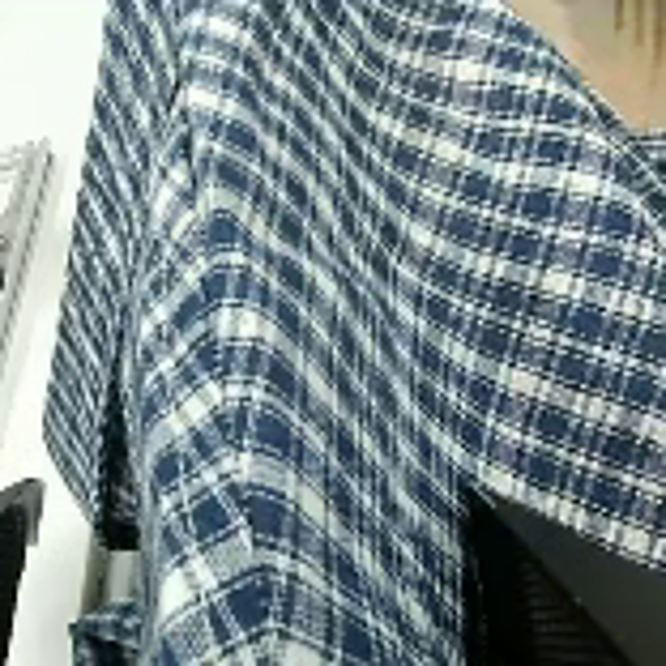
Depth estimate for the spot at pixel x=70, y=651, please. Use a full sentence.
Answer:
The spot at pixel x=70, y=651 sits 0.428 m from the camera.
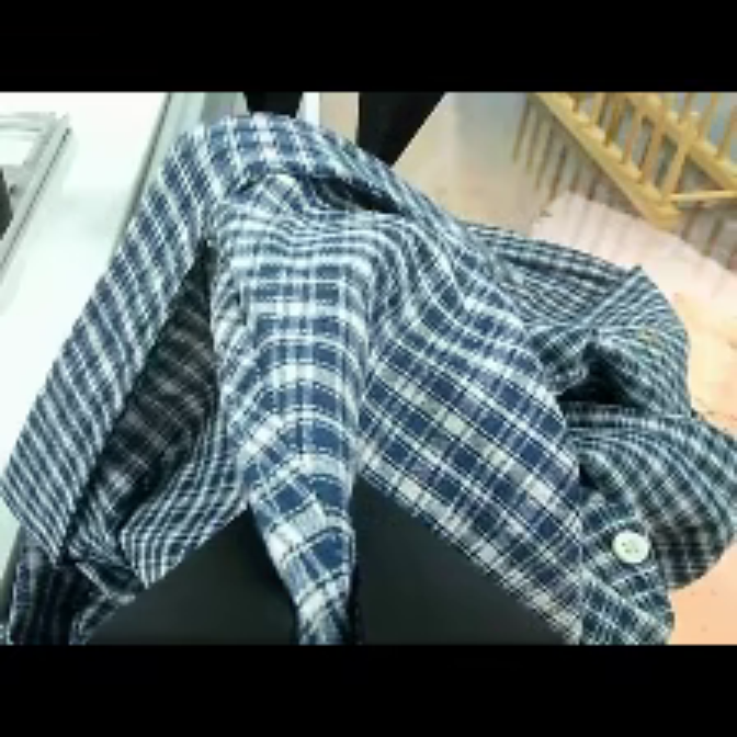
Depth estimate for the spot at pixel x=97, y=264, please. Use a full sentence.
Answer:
The spot at pixel x=97, y=264 sits 0.610 m from the camera.
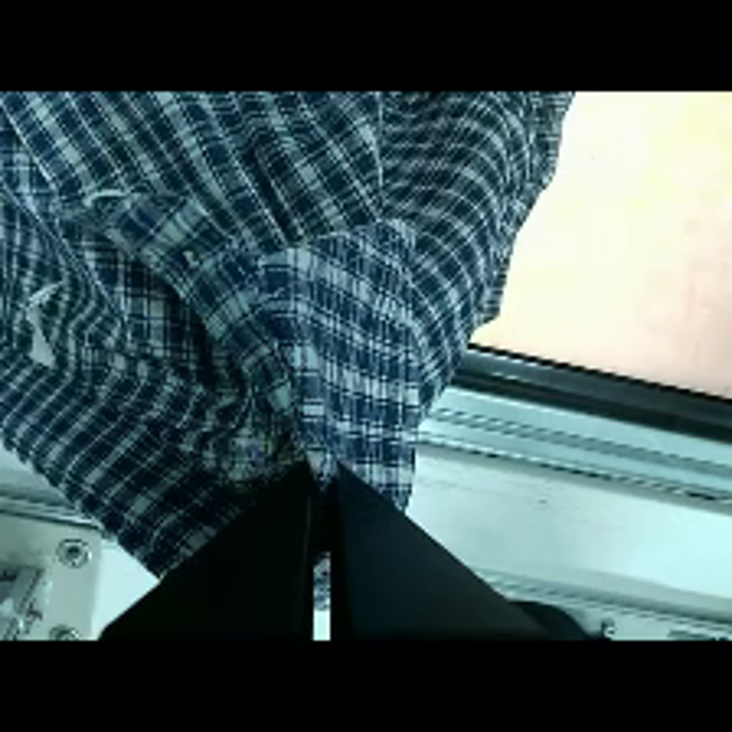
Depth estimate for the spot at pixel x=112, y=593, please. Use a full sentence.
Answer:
The spot at pixel x=112, y=593 sits 0.471 m from the camera.
